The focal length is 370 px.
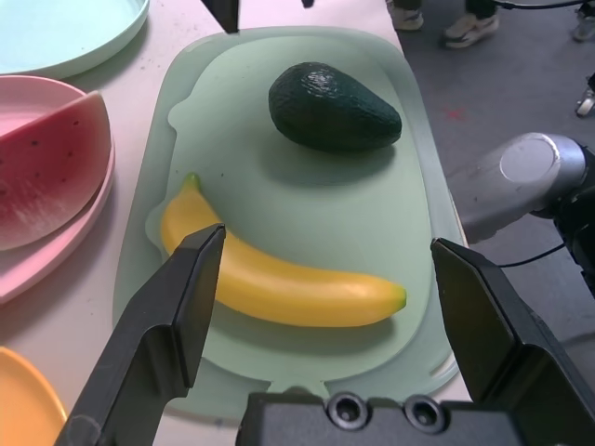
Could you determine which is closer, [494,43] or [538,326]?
[538,326]

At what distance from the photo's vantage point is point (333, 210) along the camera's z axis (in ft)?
0.821

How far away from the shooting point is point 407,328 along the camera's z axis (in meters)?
0.208

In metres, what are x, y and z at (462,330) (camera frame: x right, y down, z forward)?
(0.046, 0.029, 0.101)

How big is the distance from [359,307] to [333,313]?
0.014m

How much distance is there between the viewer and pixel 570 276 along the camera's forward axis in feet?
2.763

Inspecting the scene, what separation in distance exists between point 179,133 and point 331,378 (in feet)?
0.694

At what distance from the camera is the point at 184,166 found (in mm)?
273

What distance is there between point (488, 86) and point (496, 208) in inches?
35.48

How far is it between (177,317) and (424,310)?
0.556 ft

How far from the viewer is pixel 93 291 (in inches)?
8.91

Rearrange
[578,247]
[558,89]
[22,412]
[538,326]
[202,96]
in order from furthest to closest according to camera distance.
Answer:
[558,89] → [578,247] → [202,96] → [22,412] → [538,326]

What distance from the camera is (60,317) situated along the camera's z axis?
21.9cm

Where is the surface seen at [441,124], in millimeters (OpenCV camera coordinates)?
(447, -312, 1128)

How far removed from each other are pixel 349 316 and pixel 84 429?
5.81 inches

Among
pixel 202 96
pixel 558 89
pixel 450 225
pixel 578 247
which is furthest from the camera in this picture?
pixel 558 89

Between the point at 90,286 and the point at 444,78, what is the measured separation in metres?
1.294

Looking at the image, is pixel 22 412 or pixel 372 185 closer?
pixel 22 412

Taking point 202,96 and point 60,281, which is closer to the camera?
point 60,281

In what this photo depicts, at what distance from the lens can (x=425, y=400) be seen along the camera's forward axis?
0.061 m

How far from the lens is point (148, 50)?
13.60 inches

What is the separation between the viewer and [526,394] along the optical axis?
0.080 meters

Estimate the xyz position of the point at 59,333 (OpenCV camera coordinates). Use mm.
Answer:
(-138, 63, 214)
